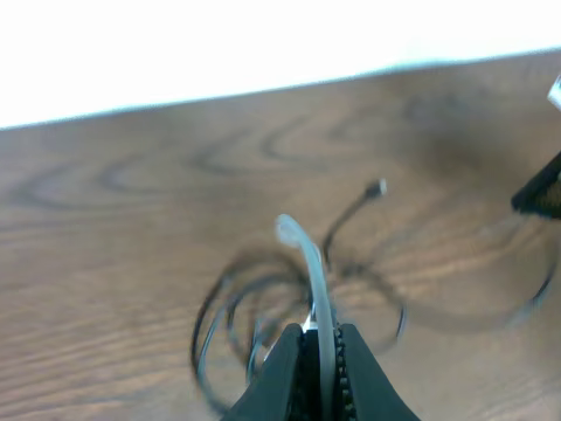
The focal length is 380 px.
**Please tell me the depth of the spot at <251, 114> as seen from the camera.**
The spot at <251, 114> sits 55.0 centimeters from the camera.

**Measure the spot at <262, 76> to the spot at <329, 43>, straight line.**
The 3D distance between the spot at <262, 76> and the spot at <329, 43> comes to 10.5 centimeters.

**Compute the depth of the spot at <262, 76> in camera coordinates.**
From the viewpoint of this photo, the spot at <262, 76> is 55.0 centimeters away.

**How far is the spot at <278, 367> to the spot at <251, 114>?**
The distance separating the spot at <278, 367> and the spot at <251, 114> is roughly 50.8 centimeters.

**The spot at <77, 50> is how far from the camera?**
The distance from the camera to the spot at <77, 50> is 43.5 centimeters.

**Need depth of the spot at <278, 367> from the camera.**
The camera sees the spot at <278, 367> at a depth of 7.1 centimeters.

